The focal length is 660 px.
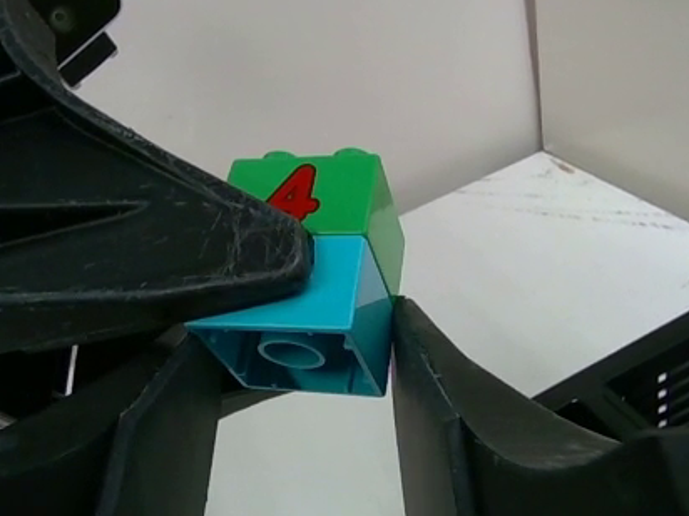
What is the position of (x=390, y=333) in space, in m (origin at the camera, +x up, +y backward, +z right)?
(-0.015, -0.131, 0.009)

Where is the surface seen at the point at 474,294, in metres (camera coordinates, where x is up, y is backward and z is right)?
(-0.035, -0.642, 0.125)

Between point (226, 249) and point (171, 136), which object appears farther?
point (171, 136)

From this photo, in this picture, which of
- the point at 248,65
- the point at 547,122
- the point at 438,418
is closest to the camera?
the point at 438,418

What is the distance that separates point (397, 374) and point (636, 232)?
2.046ft

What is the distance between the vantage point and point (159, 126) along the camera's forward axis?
0.678 metres

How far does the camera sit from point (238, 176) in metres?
0.135

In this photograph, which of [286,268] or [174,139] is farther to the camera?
[174,139]

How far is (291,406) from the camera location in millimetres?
585

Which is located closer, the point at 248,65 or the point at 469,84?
the point at 248,65

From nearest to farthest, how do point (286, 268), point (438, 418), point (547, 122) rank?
point (438, 418) < point (286, 268) < point (547, 122)

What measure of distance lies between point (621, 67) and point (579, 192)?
140 millimetres

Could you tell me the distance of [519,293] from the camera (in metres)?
0.628

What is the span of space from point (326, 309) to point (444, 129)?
73.0 centimetres

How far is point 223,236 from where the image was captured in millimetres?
118

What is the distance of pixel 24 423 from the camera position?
0.079 metres

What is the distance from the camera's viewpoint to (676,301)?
0.566m

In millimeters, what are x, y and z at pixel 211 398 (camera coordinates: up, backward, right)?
(-19, -92, -18)

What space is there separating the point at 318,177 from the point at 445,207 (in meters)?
0.670

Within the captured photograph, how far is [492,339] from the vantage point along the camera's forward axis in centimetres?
58.7

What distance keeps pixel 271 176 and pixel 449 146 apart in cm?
71.7

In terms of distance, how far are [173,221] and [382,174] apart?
0.041 meters

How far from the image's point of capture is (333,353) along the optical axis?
12.7 centimetres
